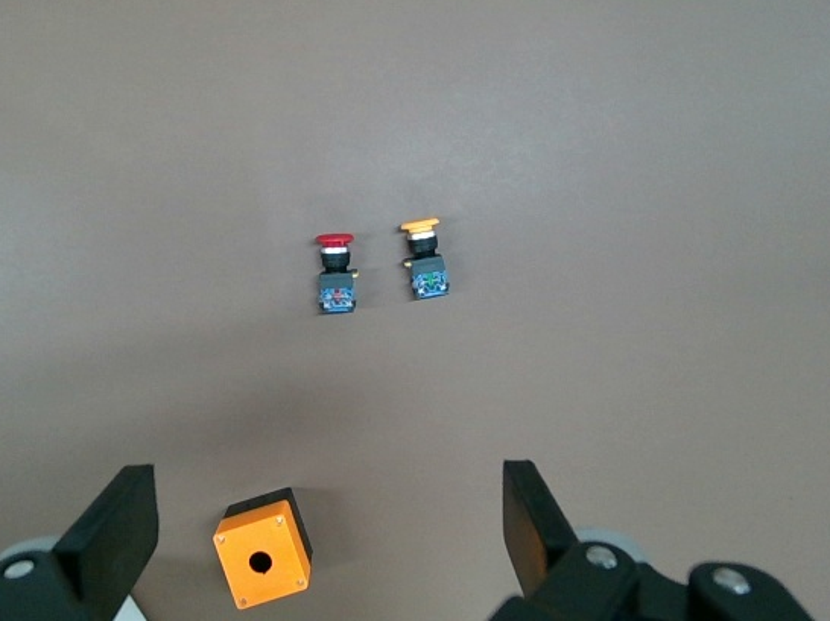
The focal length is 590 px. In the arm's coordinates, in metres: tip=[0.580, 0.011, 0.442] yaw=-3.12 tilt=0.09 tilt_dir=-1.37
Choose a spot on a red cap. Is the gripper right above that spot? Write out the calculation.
Red cap: at (329, 240)
Spot straight below the gripper: (361, 305)
Gap right in the picture: about -0.031 m
Gap up in the picture: about 0.067 m
Picture right, in the arm's axes = (cos(yaw), sin(yaw)) = (cos(-3.12), sin(-3.12)) = (-1.000, -0.022)
Picture up, in the arm's axes = (-sin(yaw), cos(yaw)) = (0.022, -1.000)
Move = gap right * picture right + gap up * picture up = -0.031 * (-1.000, -0.022) + 0.067 * (0.022, -1.000) = (0.032, -0.066) m
Target = tip + move = (0.580, 0.011) + (0.032, -0.066) = (0.612, -0.055) m
Distance to move = sqrt(0.032^2 + (-0.066)^2) = 0.073 m
Lined up (within 0.02 m)? 0.073 >= 0.02, so no
